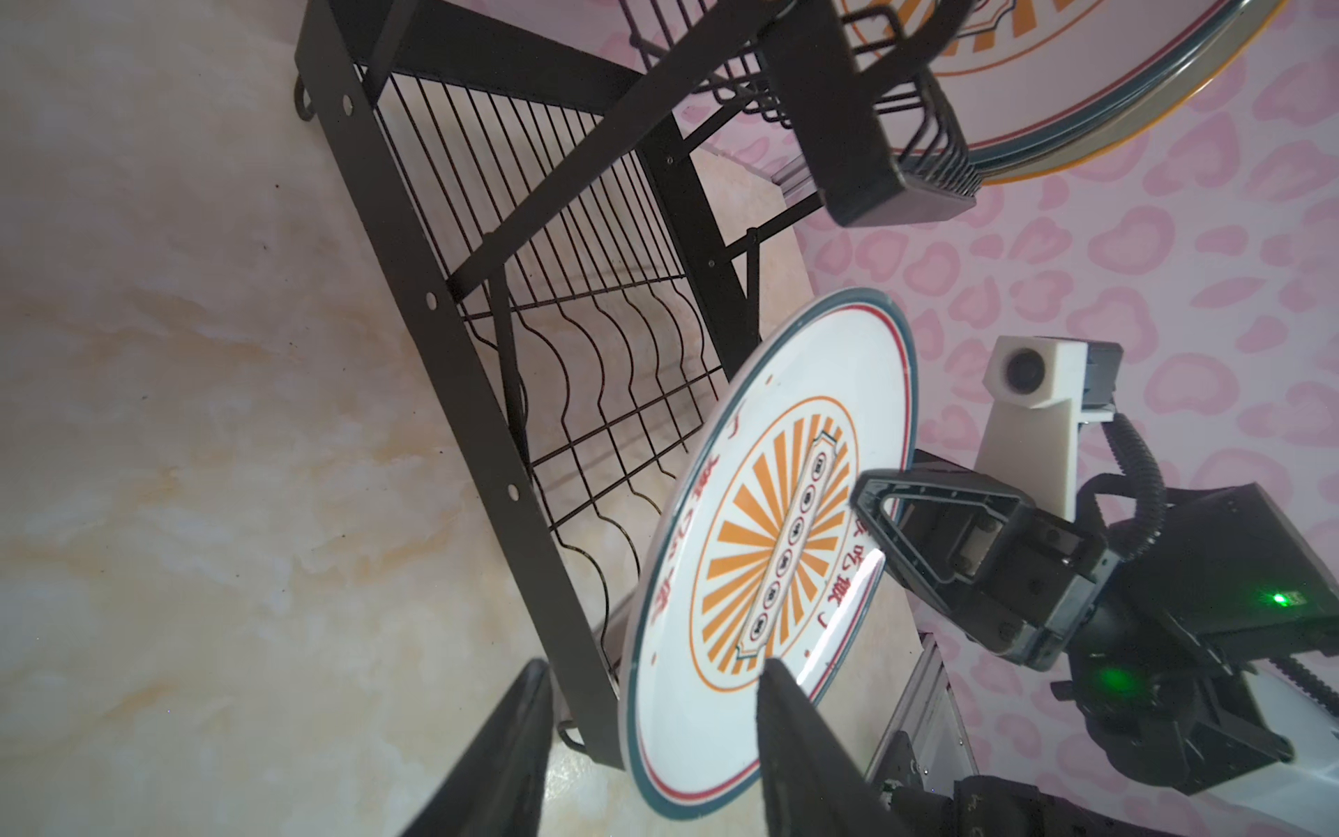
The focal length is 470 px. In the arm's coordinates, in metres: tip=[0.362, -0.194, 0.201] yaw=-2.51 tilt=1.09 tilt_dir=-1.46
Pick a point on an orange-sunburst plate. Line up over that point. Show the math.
Orange-sunburst plate: at (768, 508)
Going straight down, the gripper lands at: (361, 662)
Offset right in the image: about 0.071 m
Offset up in the image: about 0.048 m
Image right, in the arm's axes = (cos(yaw), sin(yaw)) = (cos(-2.51), sin(-2.51)) = (-0.807, -0.590)
Image up, in the arm's axes = (-sin(yaw), cos(yaw)) = (0.590, -0.807)
Move = offset right * image right + offset up * image up = 0.071 * (-0.807, -0.590) + 0.048 * (0.590, -0.807) = (-0.029, -0.081) m
Target = tip + move = (0.362, -0.194) + (-0.029, -0.081) = (0.333, -0.275) m
Distance to move = sqrt((-0.029)^2 + (-0.081)^2) = 0.086 m
Lined up before moving (within 0.02 m)? 0.086 >= 0.02, so no
